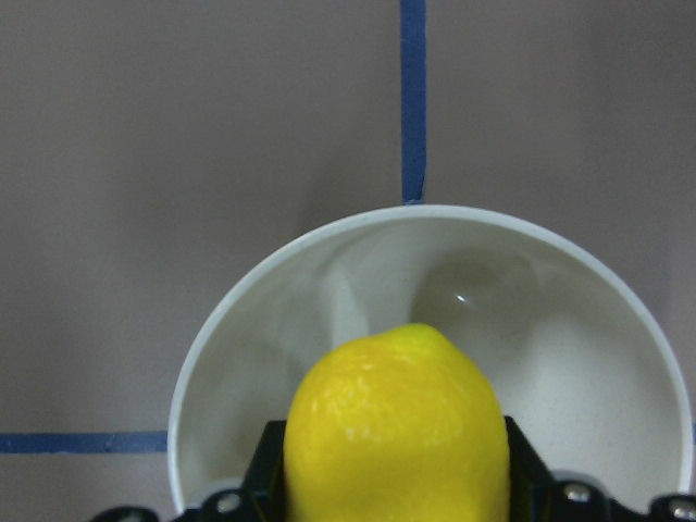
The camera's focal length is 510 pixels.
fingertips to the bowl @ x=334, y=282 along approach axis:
52 millimeters
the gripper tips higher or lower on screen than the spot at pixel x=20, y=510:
higher
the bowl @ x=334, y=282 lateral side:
left
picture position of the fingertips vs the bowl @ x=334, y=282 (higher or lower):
lower
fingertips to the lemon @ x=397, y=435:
27 millimeters
